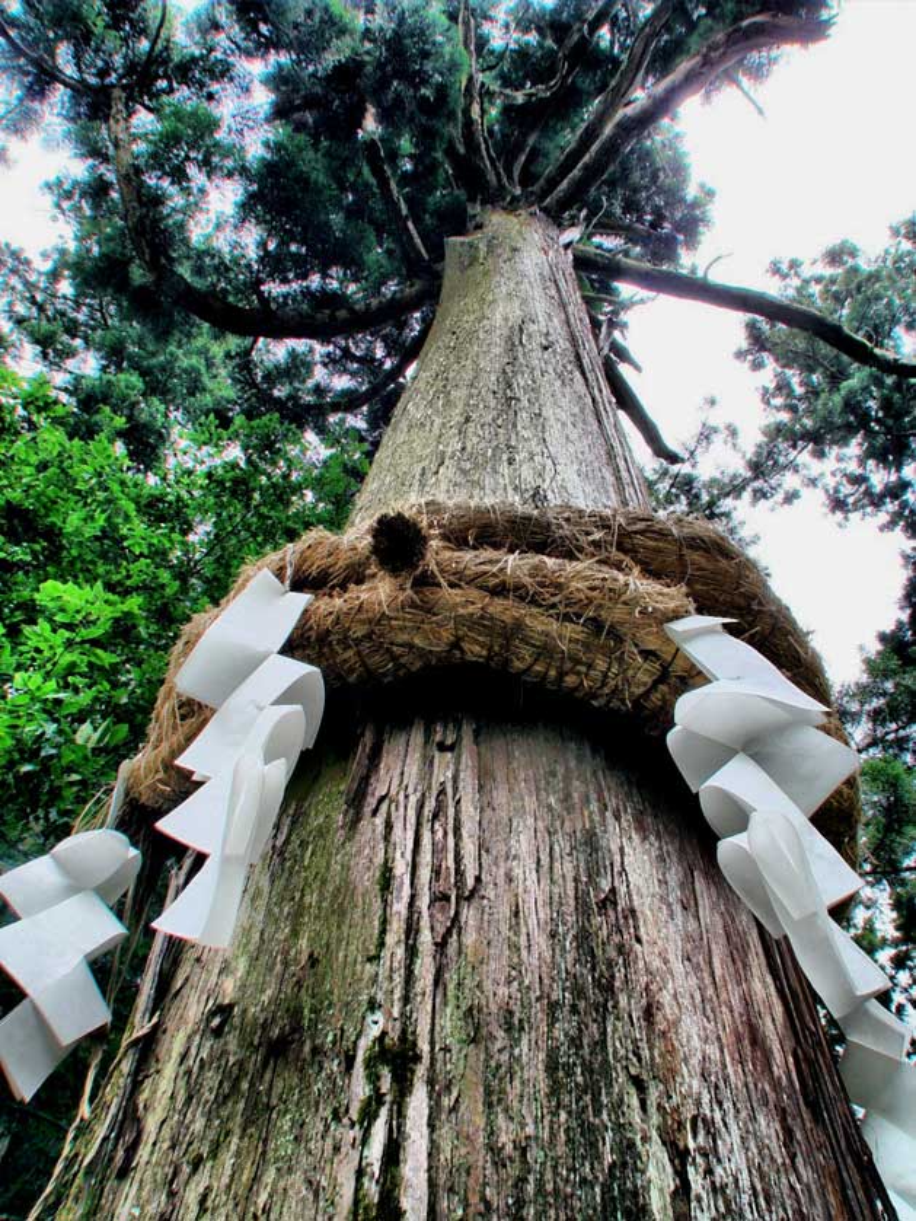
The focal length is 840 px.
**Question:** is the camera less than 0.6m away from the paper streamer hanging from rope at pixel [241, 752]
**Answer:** no

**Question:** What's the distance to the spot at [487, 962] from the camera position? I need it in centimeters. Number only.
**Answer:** 118.6

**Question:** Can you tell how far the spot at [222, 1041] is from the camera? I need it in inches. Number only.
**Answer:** 47.5

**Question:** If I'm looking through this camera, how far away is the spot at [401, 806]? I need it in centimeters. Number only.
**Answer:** 140.3

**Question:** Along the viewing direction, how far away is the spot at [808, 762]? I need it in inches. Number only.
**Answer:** 52.2

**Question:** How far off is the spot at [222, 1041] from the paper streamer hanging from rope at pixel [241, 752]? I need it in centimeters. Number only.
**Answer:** 41.1

